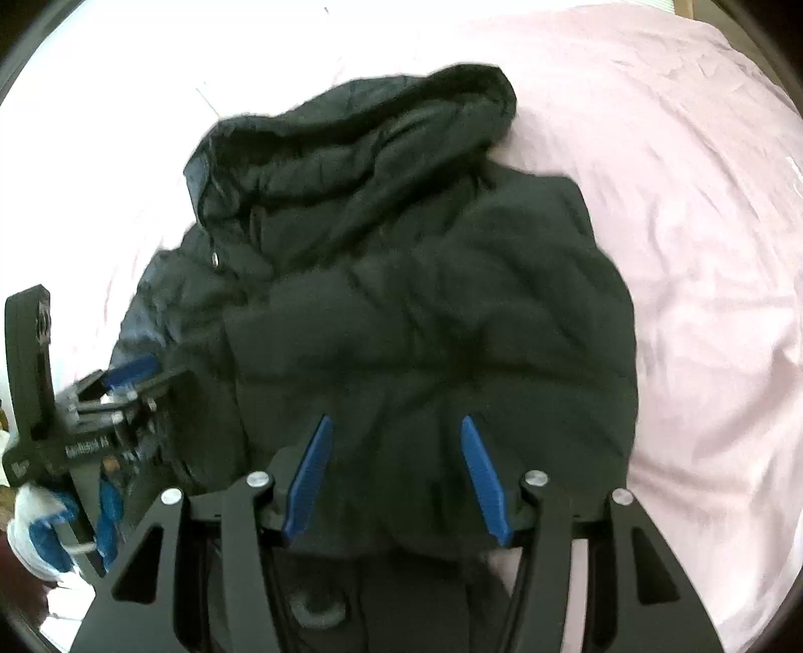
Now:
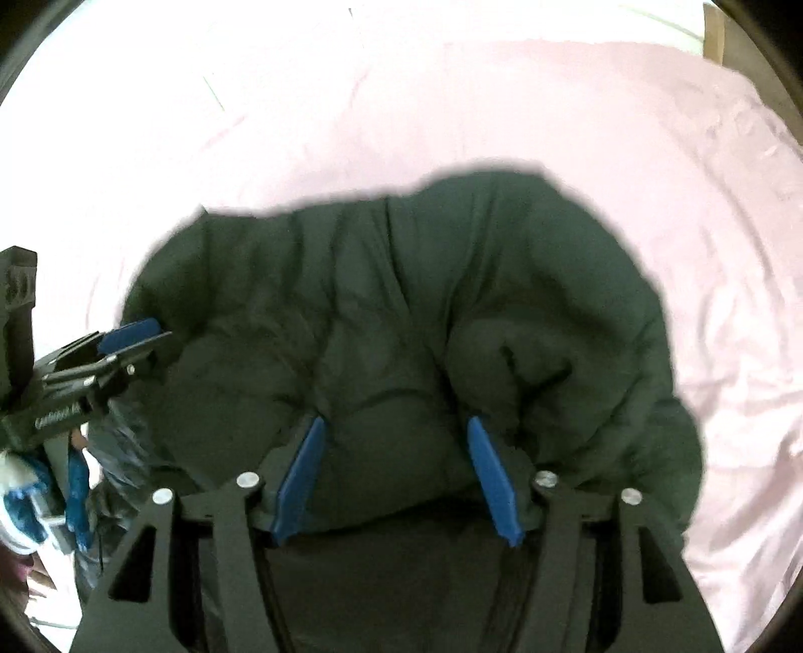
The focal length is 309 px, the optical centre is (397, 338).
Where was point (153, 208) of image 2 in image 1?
[162, 203]
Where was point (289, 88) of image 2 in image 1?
[273, 89]
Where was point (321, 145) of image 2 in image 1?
hidden
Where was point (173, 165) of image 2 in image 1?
[176, 168]
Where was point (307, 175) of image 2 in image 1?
hidden
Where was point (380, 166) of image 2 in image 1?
hidden
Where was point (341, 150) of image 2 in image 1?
hidden
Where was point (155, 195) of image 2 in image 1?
[163, 194]
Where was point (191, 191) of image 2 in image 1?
hidden
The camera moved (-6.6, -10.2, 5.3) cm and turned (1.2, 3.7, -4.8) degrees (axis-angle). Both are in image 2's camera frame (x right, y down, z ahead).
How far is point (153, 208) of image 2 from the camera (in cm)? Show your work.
Match in image 1: (162, 203)
Lens distortion: too large to triangulate
Depth ≈ 52.5 cm
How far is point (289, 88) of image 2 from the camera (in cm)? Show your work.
Match in image 1: (273, 89)
Lens distortion: too large to triangulate
Depth ≈ 68.7 cm
